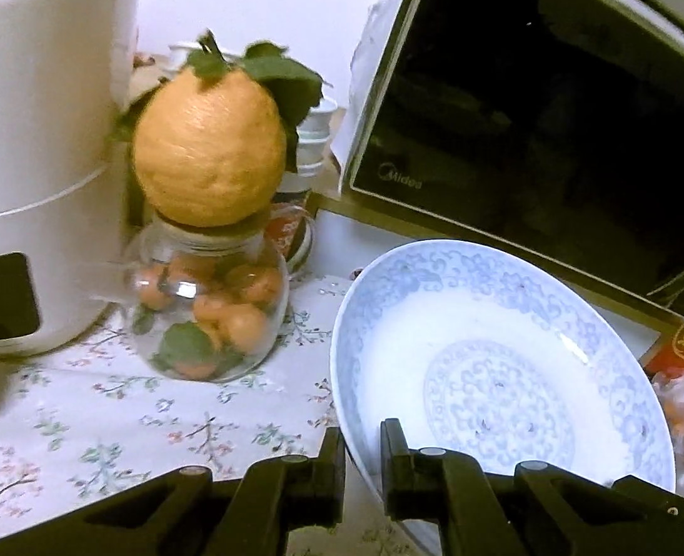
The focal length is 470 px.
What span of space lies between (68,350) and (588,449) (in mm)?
361

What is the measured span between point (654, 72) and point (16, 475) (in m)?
0.555

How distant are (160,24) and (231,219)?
0.363m

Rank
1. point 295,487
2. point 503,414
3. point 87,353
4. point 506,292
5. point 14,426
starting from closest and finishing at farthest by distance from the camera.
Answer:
point 295,487 < point 503,414 < point 506,292 < point 14,426 < point 87,353

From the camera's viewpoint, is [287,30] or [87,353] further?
[287,30]

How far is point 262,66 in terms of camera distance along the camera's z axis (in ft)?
0.837

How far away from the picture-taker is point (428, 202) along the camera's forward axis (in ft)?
1.304

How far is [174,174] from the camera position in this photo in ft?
0.786

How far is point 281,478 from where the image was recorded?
0.088 meters

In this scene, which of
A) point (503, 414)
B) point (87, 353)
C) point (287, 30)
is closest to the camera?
point (503, 414)

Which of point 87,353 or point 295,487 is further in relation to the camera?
point 87,353

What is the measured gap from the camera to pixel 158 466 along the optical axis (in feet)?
0.906

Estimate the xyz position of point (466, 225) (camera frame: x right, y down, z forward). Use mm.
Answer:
(112, -49, 408)

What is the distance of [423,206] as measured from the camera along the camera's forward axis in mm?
400

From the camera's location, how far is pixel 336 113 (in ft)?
1.281

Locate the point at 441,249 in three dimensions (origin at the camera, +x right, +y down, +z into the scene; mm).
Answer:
(49, -15, 225)

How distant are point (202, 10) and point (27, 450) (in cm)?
47.3

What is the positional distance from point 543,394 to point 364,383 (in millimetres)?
90

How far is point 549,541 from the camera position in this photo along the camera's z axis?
6.5 cm

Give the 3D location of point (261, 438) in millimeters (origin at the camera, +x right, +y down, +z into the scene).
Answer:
(-59, 114, 317)

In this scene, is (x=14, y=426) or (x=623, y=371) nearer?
(x=623, y=371)

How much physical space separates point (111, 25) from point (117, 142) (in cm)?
8.8

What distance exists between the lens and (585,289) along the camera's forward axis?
480 mm
